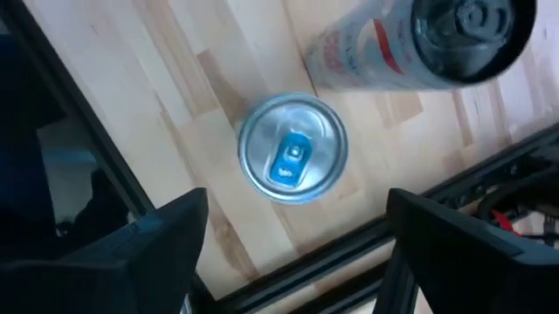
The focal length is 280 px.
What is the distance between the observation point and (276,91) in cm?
26.0

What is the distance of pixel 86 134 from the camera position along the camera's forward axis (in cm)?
24.4

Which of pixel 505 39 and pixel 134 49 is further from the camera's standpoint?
pixel 134 49

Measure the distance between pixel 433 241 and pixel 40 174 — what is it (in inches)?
12.09

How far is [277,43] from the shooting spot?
0.823 feet

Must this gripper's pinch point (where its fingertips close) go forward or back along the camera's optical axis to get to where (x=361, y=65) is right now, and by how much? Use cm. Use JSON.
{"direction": "forward", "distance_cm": 4.8}

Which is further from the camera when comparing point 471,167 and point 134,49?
point 471,167

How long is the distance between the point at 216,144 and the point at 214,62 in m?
0.073

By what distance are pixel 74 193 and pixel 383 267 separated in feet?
1.047

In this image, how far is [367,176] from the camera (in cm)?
29.1

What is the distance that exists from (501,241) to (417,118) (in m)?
0.243

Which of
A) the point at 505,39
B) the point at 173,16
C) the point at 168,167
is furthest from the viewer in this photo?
the point at 168,167

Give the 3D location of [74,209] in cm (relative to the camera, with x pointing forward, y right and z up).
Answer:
(26.0, -18.8, -5.1)

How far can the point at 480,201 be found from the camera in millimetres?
298

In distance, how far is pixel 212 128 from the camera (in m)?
0.259

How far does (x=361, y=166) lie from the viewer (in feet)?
0.943

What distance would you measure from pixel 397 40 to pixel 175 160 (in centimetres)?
21.0

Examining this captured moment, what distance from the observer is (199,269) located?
287mm

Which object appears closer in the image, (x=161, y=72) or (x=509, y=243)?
(x=509, y=243)

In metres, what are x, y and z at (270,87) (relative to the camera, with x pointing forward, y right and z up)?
(0.258, -0.007, 0.061)

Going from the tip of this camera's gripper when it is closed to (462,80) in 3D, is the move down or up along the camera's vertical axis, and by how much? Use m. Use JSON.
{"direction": "up", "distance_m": 0.050}

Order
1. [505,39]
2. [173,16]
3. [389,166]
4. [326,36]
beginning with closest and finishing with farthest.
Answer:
[505,39] < [326,36] < [173,16] < [389,166]

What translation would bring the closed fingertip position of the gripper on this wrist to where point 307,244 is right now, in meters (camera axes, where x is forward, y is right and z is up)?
(0.188, 0.020, -0.075)

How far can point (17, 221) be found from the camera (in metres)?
0.259

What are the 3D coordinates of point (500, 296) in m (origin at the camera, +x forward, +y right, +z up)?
(0.061, 0.049, -0.031)

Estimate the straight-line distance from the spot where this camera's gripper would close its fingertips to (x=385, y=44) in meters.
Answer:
0.079

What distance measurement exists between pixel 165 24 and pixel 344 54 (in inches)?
6.15
